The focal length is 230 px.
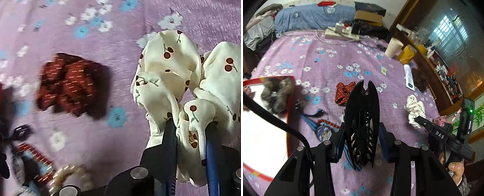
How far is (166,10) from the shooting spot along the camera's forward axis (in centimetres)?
25.5

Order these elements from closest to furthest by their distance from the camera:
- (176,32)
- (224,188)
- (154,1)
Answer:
(224,188), (176,32), (154,1)

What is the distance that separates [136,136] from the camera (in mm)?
216

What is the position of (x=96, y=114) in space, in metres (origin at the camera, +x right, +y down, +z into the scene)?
(-0.026, 0.018, 0.251)

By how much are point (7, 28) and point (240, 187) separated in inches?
21.85

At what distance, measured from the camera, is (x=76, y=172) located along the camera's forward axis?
238 millimetres

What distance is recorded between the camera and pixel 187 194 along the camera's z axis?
0.566ft

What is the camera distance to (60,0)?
400 mm

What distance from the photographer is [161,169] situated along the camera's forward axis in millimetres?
85

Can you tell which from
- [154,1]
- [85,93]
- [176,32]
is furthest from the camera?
[154,1]

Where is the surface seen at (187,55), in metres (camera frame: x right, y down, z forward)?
(0.039, -0.025, 0.129)

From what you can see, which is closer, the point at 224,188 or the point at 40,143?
the point at 224,188

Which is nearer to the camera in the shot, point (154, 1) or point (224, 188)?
point (224, 188)

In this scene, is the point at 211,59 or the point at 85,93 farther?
the point at 85,93

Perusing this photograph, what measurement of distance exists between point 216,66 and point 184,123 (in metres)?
0.035

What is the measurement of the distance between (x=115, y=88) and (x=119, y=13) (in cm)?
11.1

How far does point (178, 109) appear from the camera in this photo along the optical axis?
11.8cm

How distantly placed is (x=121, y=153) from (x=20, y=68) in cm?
25.9

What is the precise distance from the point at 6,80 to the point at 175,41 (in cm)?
35.8

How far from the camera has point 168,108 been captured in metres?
0.122

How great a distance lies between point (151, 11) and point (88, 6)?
123mm

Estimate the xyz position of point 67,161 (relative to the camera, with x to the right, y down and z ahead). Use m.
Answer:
(-0.062, 0.071, 0.250)

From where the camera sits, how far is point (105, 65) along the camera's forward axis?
0.271m
